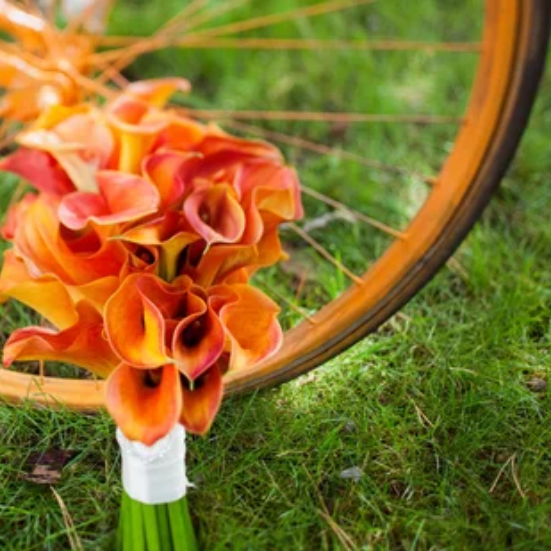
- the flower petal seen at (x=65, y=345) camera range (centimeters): 87.6
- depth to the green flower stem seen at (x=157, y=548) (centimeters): 86.4
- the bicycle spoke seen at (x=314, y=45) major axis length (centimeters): 27.8
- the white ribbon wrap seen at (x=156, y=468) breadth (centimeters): 3.8
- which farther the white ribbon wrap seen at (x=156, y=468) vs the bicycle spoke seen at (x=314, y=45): bicycle spoke
